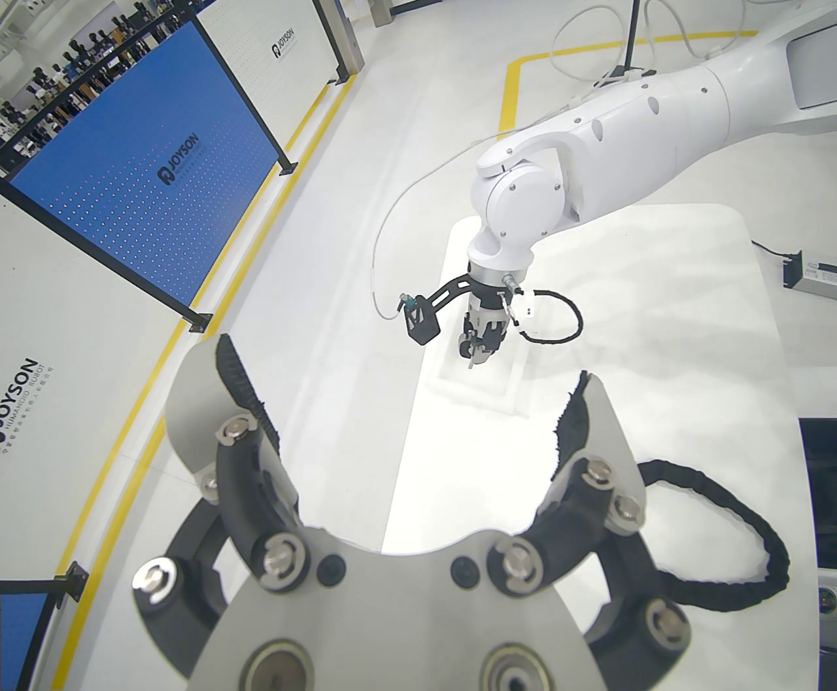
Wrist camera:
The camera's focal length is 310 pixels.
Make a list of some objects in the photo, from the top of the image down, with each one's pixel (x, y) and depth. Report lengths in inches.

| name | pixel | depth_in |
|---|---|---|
| white partition panel | [281, 54] | 93.1 |
| blue partition panel | [159, 171] | 65.1 |

